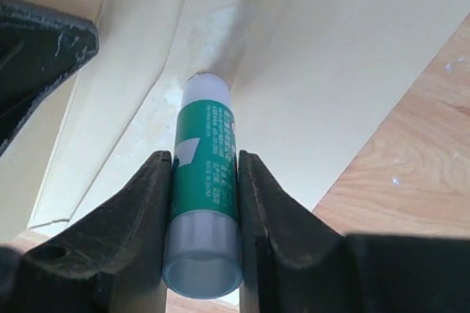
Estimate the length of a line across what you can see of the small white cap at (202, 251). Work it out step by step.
Real size ≈ 2.1 cm
Edges: (202, 210), (202, 298)
Size in pixels = 298 − 210 = 88 px
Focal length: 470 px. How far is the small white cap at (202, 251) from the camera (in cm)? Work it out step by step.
Distance from the camera = focal length × real size / size in pixels = 470 × 2.1 / 88 = 11.2 cm
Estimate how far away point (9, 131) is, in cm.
13.7
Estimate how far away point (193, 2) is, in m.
0.158
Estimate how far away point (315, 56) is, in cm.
16.5
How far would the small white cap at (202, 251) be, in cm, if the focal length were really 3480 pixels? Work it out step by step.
Distance from the camera = focal length × real size / size in pixels = 3480 × 2.1 / 88 = 83.0 cm
